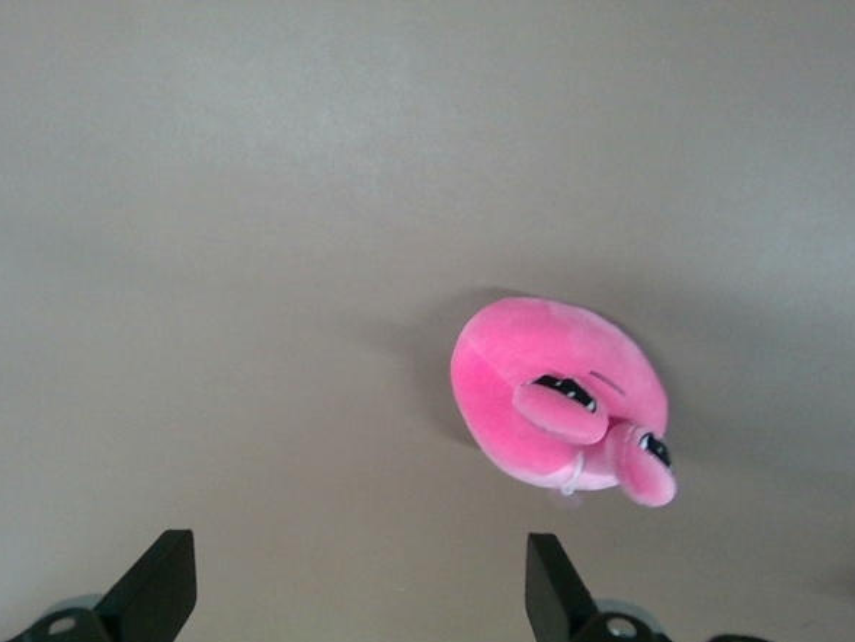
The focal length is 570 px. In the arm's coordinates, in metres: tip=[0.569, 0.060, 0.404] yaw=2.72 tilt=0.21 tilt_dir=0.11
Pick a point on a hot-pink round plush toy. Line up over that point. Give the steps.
Hot-pink round plush toy: pixel (557, 395)
Going straight down, the gripper lands at: (453, 353)
Offset right in the image ≈ 0.077 m
Offset up in the image ≈ -0.005 m
Image right, in the arm's axes = (cos(yaw), sin(yaw)) = (cos(2.72), sin(2.72)) = (-0.912, 0.409)
Image up, in the arm's axes = (-sin(yaw), cos(yaw)) = (-0.409, -0.912)
Move = offset right × image right + offset up × image up = 0.077 × (-0.912, 0.409) + (-0.005) × (-0.409, -0.912) = (-0.068, 0.036) m
New position = tip + move = (0.569, 0.060) + (-0.068, 0.036) = (0.501, 0.096) m
Distance to move = √((-0.068)² + 0.036²) = 0.077 m
Lined up already (within 0.02 m)? 0.077 ≥ 0.02, so no
